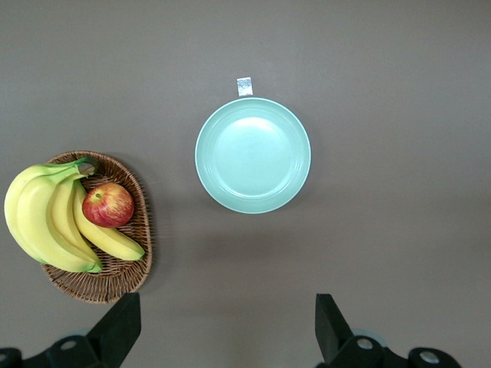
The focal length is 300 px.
(1) How much is the width of the red apple at (108, 204), in centimetres?
Solution: roughly 7.8 centimeters
(2) How much is the width of the pale green plate at (253, 153), in centimetres?
Solution: roughly 20.0 centimeters
(3) Can you tell me whether the red apple at (108, 204) or the wicker basket at (116, 280) is closer to the camera?
Solution: the red apple
